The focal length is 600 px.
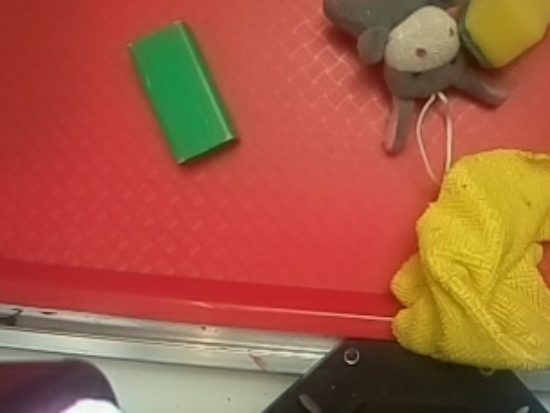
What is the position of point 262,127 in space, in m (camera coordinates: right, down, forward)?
(-0.006, -0.038, 0.284)

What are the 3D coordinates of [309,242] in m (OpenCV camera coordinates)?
(0.016, 0.017, 0.280)

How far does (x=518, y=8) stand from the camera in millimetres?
230

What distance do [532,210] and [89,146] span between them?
0.673 ft

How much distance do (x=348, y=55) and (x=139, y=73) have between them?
0.098m

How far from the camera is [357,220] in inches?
10.95

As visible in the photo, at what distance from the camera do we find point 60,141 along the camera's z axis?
29.5 cm

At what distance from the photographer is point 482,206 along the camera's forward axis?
0.225 meters

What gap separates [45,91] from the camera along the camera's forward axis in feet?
0.975

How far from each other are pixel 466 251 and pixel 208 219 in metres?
0.122

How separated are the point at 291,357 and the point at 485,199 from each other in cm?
11.6

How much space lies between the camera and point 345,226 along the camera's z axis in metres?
0.279

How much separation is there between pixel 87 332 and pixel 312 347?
0.355 feet

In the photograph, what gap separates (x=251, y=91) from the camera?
0.934 feet

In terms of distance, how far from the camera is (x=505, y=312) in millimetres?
222

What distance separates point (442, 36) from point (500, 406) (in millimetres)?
152

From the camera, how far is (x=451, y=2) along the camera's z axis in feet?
0.818

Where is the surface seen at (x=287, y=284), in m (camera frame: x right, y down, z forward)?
(0.006, 0.036, 0.282)
